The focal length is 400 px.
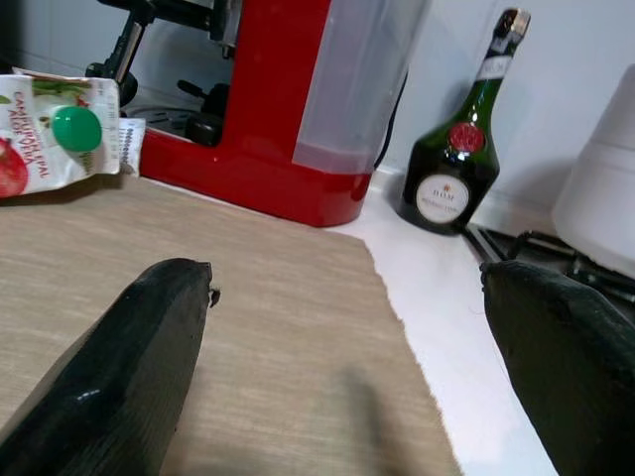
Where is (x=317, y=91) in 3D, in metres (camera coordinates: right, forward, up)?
(0.000, 0.322, 0.115)

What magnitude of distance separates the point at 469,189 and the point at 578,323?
15.44 inches

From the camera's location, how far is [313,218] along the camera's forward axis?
36.3cm

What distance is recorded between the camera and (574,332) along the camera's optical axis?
2.63 inches

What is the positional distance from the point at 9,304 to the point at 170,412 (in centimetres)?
13.4

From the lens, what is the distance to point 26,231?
0.218 m

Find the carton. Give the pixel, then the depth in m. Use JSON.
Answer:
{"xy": [55, 129], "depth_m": 0.248}

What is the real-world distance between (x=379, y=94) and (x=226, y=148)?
0.140m

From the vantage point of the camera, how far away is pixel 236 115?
0.338 metres

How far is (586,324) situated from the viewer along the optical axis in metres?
0.066

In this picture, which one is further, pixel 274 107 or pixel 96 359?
pixel 274 107

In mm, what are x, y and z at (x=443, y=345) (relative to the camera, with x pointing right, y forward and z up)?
(74, 235, -66)

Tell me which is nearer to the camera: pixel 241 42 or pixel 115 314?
pixel 115 314

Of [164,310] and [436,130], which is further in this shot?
[436,130]

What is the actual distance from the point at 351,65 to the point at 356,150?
0.071m

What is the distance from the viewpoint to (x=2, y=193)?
0.232 m

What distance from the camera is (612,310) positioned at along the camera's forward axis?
6.8cm

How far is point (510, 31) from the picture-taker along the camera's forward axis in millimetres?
402
